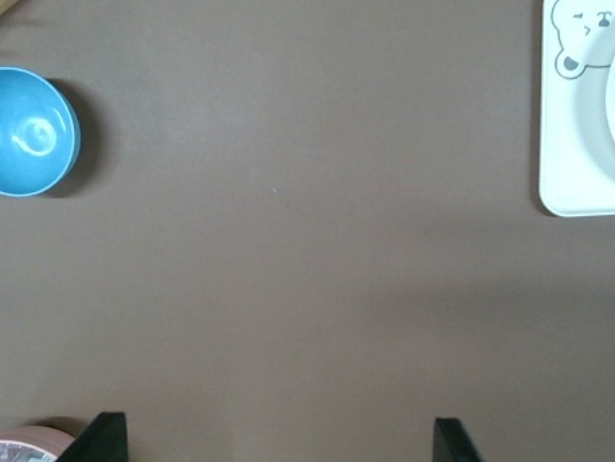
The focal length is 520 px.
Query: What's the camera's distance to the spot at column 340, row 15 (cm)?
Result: 58 cm
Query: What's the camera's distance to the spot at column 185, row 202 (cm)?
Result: 62 cm
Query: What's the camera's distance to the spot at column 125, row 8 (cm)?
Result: 59 cm
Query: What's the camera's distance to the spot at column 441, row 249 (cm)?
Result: 62 cm
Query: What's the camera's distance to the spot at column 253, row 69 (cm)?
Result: 59 cm
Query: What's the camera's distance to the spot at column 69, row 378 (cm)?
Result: 65 cm
